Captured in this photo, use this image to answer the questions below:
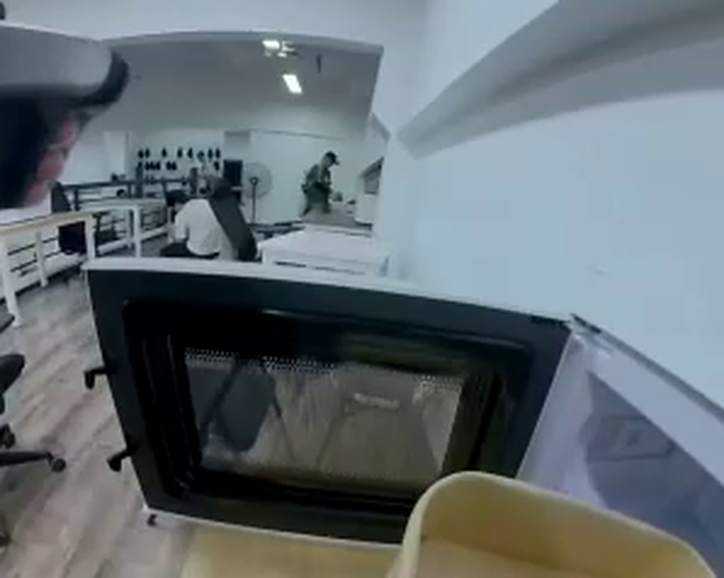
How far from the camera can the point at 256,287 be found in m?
0.241

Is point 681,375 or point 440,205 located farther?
point 440,205

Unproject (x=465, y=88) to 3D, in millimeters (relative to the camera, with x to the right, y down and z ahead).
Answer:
(346, -738, 1314)

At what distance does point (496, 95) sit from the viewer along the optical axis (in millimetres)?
1290

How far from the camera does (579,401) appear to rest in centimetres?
23.3

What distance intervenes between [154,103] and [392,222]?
12.649 ft

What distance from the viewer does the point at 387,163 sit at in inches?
106.81

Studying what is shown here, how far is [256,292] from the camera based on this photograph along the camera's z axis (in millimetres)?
243

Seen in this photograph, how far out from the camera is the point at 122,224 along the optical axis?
425.7cm

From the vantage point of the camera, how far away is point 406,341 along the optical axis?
0.792ft

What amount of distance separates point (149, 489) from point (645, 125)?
0.894 meters

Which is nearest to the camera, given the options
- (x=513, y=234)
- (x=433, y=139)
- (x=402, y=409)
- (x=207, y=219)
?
(x=402, y=409)

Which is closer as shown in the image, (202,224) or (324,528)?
(324,528)

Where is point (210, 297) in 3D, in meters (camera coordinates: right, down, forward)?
(-0.101, 0.002, 0.248)

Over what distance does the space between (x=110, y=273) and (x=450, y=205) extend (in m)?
1.583

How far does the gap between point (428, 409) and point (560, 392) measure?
100mm

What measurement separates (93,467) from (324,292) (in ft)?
5.298

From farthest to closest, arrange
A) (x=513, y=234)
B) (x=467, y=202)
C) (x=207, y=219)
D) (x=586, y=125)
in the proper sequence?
(x=207, y=219), (x=467, y=202), (x=513, y=234), (x=586, y=125)

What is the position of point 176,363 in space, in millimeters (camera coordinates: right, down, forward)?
(-141, 49, 267)

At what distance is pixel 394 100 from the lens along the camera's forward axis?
2.572 meters

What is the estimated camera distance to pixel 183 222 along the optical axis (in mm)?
3510

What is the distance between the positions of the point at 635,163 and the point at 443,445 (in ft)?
2.081

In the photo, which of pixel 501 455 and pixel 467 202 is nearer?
pixel 501 455
